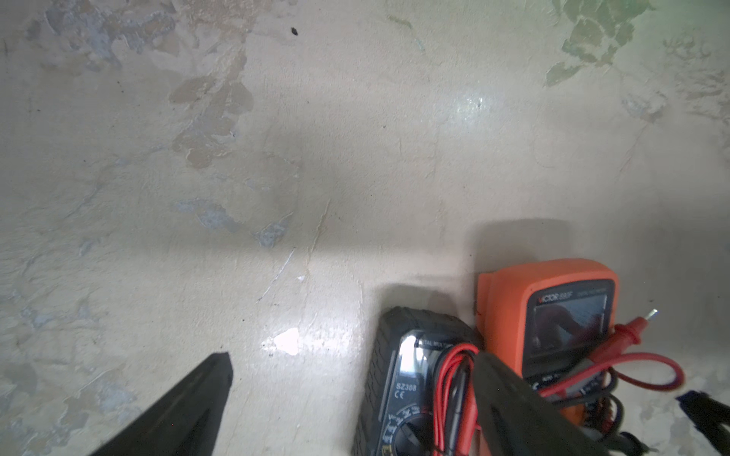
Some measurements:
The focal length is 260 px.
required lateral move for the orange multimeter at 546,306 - Right.
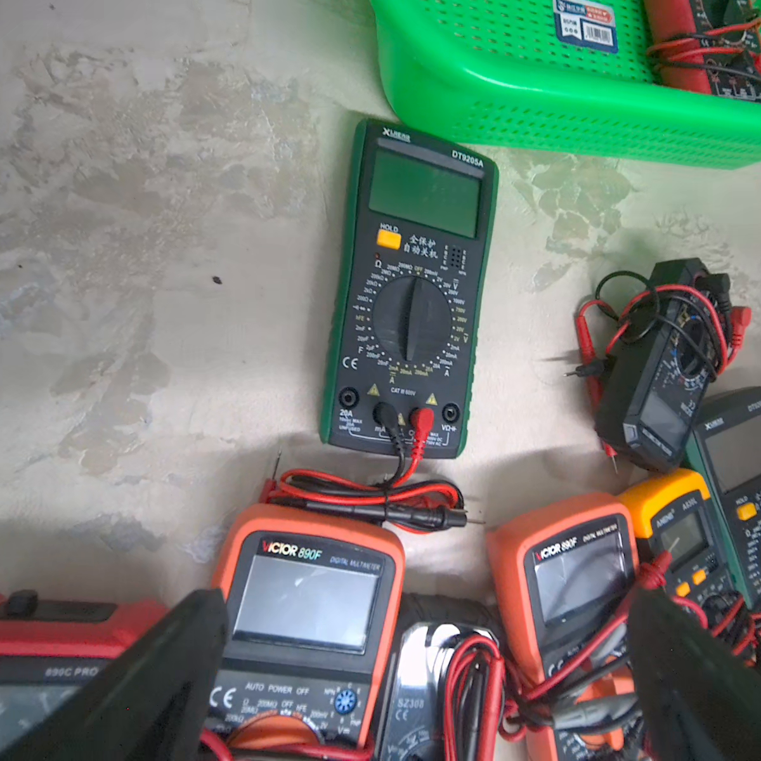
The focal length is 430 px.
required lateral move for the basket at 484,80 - Right.
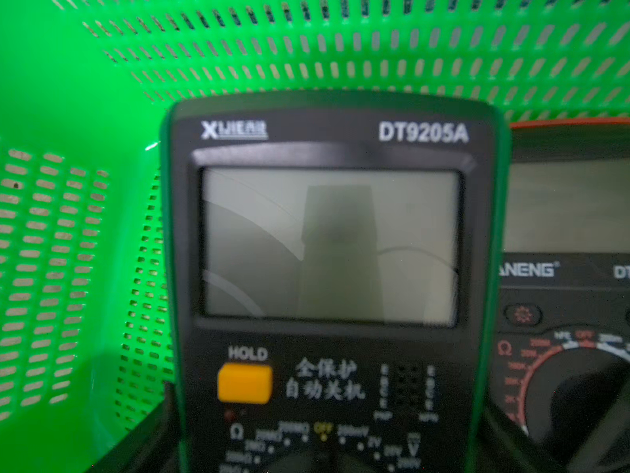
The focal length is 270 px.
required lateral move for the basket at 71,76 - Left.
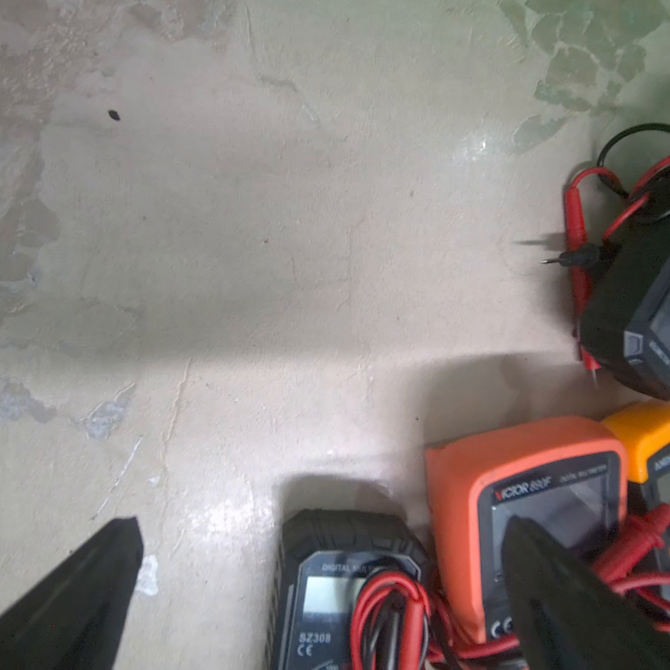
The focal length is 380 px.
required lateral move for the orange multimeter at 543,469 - Right.
